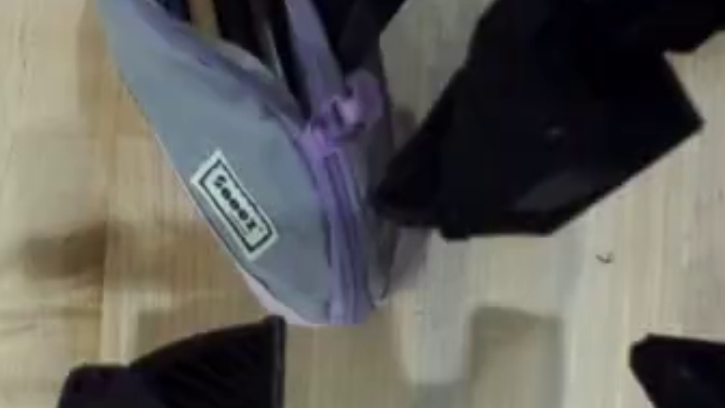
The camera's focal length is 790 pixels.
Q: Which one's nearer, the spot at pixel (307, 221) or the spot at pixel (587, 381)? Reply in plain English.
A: I'd say the spot at pixel (307, 221).
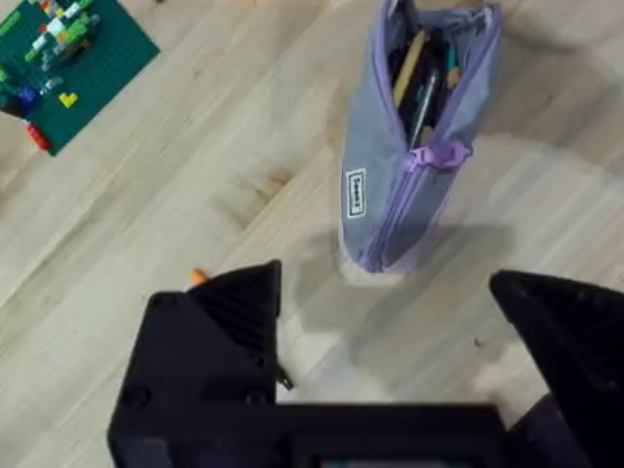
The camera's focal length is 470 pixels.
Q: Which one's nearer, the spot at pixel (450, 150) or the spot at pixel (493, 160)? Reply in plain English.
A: I'd say the spot at pixel (450, 150).
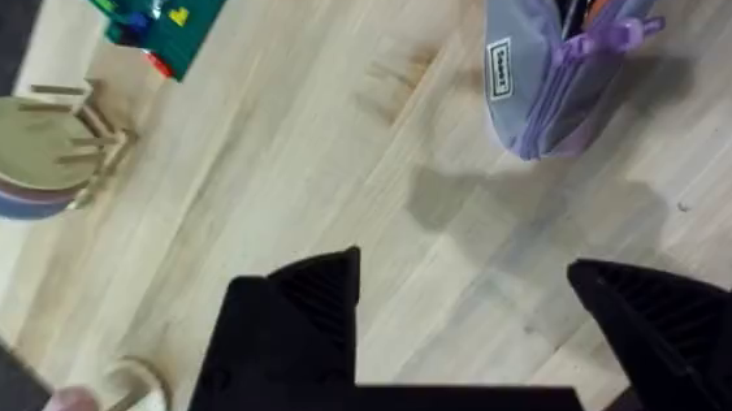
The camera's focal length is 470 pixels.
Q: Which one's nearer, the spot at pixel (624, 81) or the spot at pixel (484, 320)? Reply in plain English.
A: I'd say the spot at pixel (624, 81).
